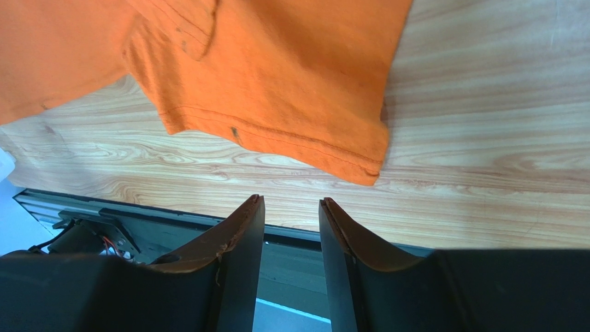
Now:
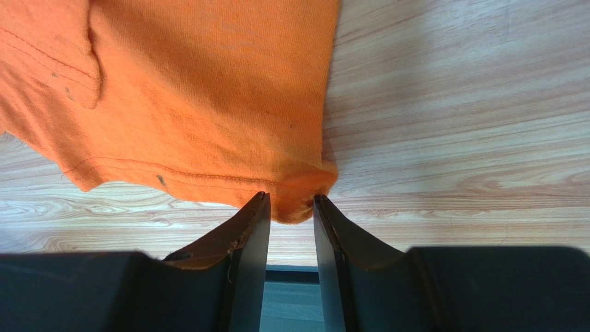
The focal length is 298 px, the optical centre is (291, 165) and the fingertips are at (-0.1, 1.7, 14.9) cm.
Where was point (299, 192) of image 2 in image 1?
[352, 156]
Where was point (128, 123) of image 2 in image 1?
[220, 78]
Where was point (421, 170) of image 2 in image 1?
[463, 144]
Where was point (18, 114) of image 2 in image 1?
[141, 61]
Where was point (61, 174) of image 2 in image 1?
[150, 121]
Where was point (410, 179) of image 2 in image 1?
[452, 152]
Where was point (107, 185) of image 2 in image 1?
[184, 135]
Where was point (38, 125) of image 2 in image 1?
[152, 71]
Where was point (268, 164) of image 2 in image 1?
[329, 125]
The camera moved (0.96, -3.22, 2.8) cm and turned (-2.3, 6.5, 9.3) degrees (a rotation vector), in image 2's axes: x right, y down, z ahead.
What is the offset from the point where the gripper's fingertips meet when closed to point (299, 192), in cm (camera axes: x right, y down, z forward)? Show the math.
Same point in image 1: (352, 156)
Lens distortion: small
With the camera's turn undone = (352, 156) rotated by (2.3, -6.5, -9.3) degrees = (315, 137)
Parallax in y = 137 - 192 = -55 px
Pixels from centre = 137 - 165 = -28 px
Depth = (focal length × move down - pixels from centre × move ahead) / parallax = (298 × (-3.22) - (-28) × 2.8) / (-55) = (-959.56 - (-78.4)) / (-55) = -881.16 / (-55) = 16.0 cm
Right of the camera = (x - centre x) × depth / focal length = (299 - 291) × 16.0 / 298 = 0.4 cm
Down from the camera = (y - centre y) × depth / focal length = (192 - 165) × 16.0 / 298 = 1.4 cm
From the fingertips = (right, down, depth) - fingertips = (0.4, 1.4, 16.0) - (-0.1, 1.7, 14.9) = (0.5, -0.3, 1.1) cm
Would closing now pinch that exact spot? maybe
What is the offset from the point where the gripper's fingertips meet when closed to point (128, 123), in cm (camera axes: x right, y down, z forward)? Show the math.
Same point in image 1: (220, 78)
Lens distortion: small
With the camera's turn undone = (220, 78) rotated by (2.3, -6.5, -9.3) degrees = (167, 78)
Parallax in y = 78 - 123 = -45 px
Pixels from centre = 78 - 165 = -87 px
Depth = (focal length × move down - pixels from centre × move ahead) / parallax = (298 × (-3.22) - (-87) × 2.8) / (-45) = (-959.56 - (-243.6)) / (-45) = -715.96 / (-45) = 15.9 cm
Right of the camera = (x - centre x) × depth / focal length = (128 - 291) × 15.9 / 298 = -8.7 cm
Down from the camera = (y - centre y) × depth / focal length = (123 - 165) × 15.9 / 298 = -2.2 cm
From the fingertips = (right, down, depth) - fingertips = (-8.7, -2.2, 15.9) - (-0.1, 1.7, 14.9) = (-8.6, -3.9, 1.0) cm
Would closing now pinch that exact spot? no
